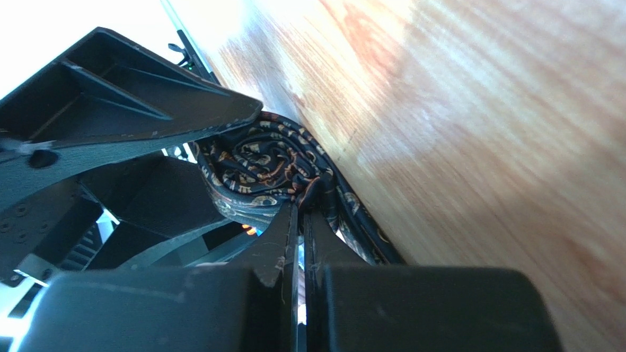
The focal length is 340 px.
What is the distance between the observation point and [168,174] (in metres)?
0.212

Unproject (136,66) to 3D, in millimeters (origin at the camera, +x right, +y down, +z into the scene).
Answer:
(-80, -50, 151)

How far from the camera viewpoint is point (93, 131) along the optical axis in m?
0.130

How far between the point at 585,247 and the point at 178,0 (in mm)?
445

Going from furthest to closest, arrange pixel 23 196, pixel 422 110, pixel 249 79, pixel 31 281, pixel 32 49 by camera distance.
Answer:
pixel 32 49 > pixel 249 79 > pixel 31 281 > pixel 23 196 > pixel 422 110

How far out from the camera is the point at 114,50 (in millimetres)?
150

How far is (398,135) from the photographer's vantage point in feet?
0.245

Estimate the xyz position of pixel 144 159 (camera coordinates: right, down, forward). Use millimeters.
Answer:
(-103, -10, 205)

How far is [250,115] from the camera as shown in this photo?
5.54 inches

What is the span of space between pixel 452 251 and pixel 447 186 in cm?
2.0

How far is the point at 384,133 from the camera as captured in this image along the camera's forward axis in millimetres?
81

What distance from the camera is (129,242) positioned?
185 mm

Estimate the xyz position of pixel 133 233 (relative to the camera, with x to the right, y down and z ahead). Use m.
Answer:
(-0.101, 0.032, 0.188)

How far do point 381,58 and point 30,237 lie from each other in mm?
171

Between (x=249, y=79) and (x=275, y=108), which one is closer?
(x=275, y=108)

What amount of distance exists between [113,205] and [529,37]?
20.6cm

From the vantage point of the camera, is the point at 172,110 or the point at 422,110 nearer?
the point at 422,110

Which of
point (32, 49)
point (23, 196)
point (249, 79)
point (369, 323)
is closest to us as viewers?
point (369, 323)

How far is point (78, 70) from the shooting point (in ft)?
0.441

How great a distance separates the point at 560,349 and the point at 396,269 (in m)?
0.015

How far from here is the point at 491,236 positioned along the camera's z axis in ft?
0.204

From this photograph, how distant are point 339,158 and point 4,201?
0.121 metres
